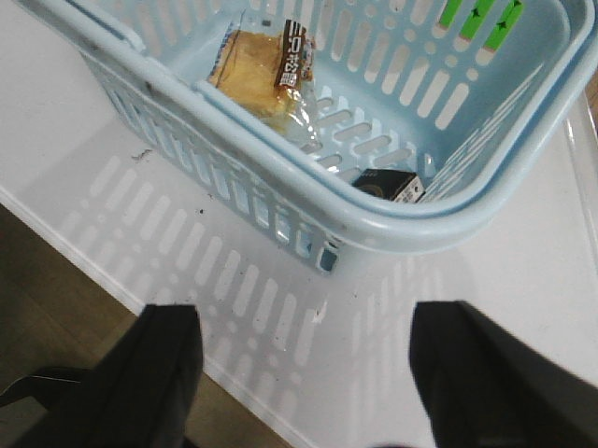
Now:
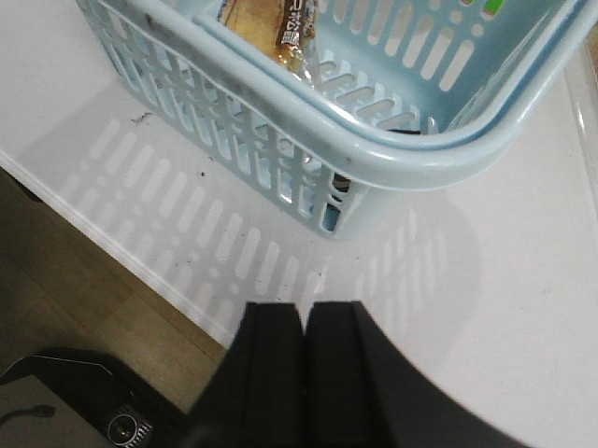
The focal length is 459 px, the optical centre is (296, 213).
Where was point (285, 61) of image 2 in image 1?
[283, 102]
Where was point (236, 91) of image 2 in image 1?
[234, 156]
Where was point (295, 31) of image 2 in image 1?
[293, 73]
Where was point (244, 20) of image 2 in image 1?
[243, 60]
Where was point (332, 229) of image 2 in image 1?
[329, 269]
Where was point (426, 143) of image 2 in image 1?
[420, 211]
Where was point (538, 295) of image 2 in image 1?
[534, 333]
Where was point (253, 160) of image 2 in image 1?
[252, 202]
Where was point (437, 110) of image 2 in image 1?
[434, 147]
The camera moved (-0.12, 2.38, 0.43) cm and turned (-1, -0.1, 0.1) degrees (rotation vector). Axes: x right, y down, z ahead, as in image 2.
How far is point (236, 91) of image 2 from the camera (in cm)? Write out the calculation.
In image 1: (234, 156)
Lens distortion: small
Without the rotation = (234, 156) rotated by (1, 0.1, -0.1) degrees = (235, 148)
Disparity in y = 148 - 91 = 57 px
Pixels from centre = 148 - 213 = -65 px
Depth = (focal length * move down - pixels from centre * move ahead) / disparity = (459 * 2.38 - (-65) * 0.43) / 57 = (1092.42 - (-27.95)) / 57 = 1120.37 / 57 = 19.7 cm
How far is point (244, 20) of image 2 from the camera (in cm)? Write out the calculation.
In image 1: (243, 60)
Lens distortion: small
Without the rotation = (243, 60) rotated by (1, 0.1, -0.1) degrees = (243, 51)
Disparity in y = 51 - 20 = 31 px
Pixels from centre = 51 - 213 = -162 px
Depth = (focal length * move down - pixels from centre * move ahead) / disparity = (459 * 2.38 - (-162) * 0.43) / 31 = (1092.42 - (-69.66)) / 31 = 1162.08 / 31 = 37.5 cm
